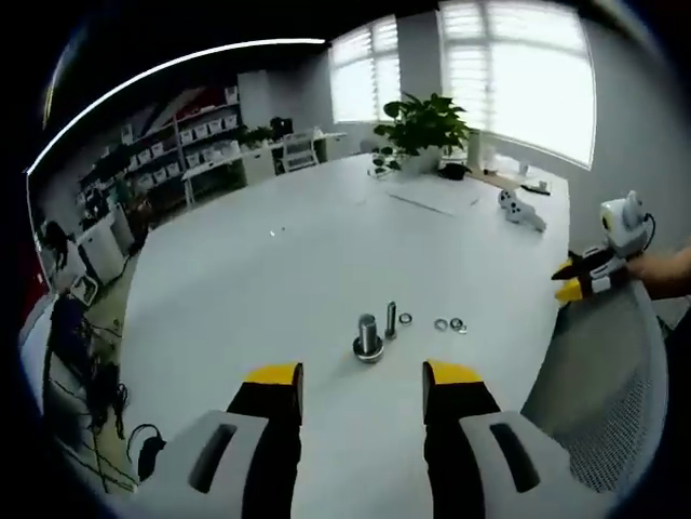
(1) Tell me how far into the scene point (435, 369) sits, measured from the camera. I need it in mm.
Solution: approximately 93 mm
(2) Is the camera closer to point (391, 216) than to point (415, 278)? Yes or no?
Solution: no
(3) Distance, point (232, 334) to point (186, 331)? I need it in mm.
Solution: approximately 105 mm
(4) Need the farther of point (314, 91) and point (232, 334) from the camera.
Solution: point (314, 91)
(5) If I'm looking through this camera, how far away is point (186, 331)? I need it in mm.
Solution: approximately 298 mm
